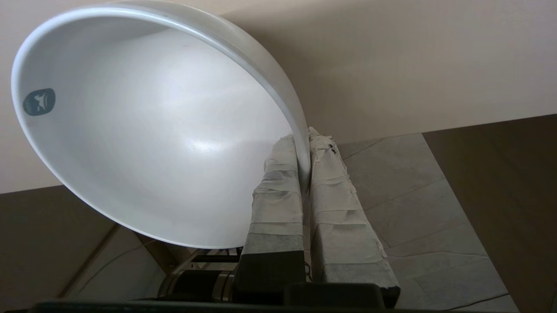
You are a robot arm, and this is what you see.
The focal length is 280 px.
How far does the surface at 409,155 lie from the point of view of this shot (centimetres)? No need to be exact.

about 122 centimetres

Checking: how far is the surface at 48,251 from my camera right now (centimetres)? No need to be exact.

about 112 centimetres

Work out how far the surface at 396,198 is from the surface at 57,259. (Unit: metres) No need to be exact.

about 1.53 metres

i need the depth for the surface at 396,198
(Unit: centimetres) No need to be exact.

about 137 centimetres

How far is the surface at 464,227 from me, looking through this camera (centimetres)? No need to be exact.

about 142 centimetres

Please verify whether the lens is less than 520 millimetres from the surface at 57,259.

nope

